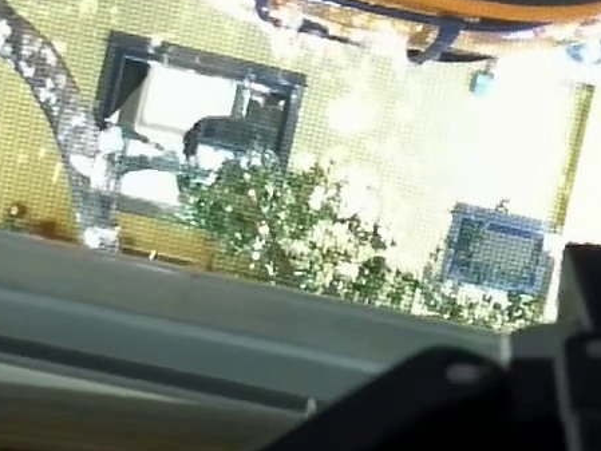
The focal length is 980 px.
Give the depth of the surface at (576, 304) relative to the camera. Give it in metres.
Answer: 0.143
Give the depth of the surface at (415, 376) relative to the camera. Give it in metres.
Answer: 0.119
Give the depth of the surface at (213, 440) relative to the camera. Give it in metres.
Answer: 0.195
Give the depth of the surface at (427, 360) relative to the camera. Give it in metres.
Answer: 0.121
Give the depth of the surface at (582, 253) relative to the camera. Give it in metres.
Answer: 0.156
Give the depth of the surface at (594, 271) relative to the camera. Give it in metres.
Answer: 0.148
